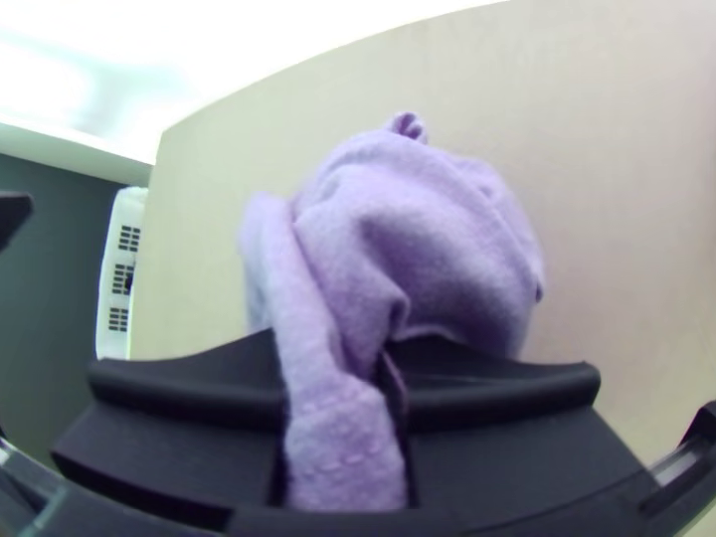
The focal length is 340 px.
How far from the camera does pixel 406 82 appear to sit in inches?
9.84

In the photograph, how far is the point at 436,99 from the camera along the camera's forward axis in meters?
0.23

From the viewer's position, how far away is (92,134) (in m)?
0.69

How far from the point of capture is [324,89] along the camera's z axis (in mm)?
307

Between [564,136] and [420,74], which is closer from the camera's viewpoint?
[564,136]

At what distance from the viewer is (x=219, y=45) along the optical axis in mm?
366

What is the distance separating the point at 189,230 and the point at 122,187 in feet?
4.10

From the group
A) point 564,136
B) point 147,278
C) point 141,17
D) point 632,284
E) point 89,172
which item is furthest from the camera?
point 89,172

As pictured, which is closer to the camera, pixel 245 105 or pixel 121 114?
pixel 245 105

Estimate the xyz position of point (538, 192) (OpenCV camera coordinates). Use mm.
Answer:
(112, -44, 186)

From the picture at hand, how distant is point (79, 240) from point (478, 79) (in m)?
1.65

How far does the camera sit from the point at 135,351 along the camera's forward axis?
58.9 centimetres

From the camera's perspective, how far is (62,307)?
1.11 m

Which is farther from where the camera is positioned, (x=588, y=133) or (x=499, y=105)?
(x=499, y=105)

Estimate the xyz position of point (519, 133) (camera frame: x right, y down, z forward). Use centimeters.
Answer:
(10.7, -8.5, 19.4)

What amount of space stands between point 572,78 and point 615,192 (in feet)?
0.27

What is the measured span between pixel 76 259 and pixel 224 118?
4.306ft

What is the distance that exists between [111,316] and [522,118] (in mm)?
1164

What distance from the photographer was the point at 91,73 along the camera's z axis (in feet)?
1.30

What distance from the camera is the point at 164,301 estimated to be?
0.49 metres

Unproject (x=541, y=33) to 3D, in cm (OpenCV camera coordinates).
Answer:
(13.8, -16.6, 17.9)

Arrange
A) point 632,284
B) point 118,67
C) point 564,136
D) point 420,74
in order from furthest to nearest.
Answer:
1. point 118,67
2. point 420,74
3. point 564,136
4. point 632,284

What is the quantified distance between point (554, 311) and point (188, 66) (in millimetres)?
565
